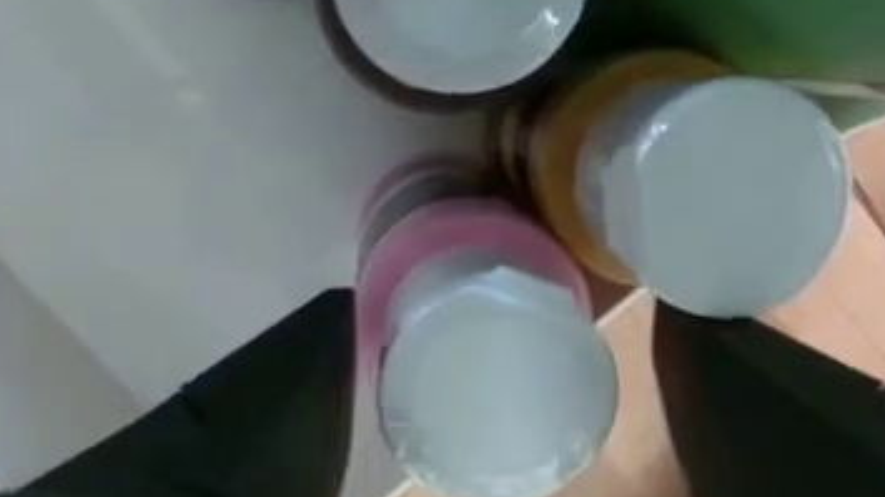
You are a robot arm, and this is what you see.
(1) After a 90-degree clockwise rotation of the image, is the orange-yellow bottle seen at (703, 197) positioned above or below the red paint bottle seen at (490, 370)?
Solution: below
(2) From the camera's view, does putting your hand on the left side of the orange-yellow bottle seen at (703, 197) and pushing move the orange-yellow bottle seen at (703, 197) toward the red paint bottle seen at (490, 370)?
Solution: no
